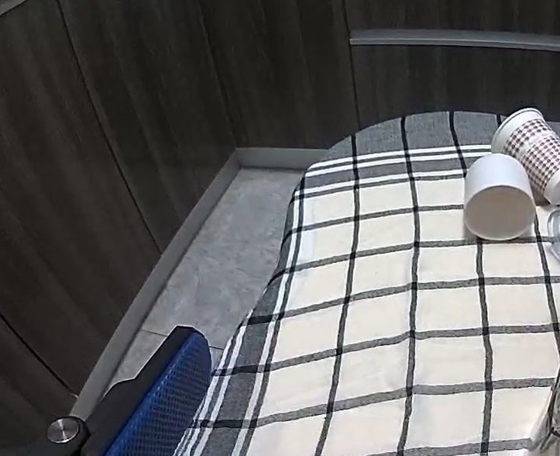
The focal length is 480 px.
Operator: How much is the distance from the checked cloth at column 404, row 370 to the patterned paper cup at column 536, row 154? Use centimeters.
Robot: 26.1 centimetres
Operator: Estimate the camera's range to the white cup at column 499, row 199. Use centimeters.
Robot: 39.4 centimetres
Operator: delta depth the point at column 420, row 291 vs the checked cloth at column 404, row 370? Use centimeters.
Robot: 5.3 centimetres
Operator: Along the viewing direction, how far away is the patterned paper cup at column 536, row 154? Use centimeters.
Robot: 42.7 centimetres
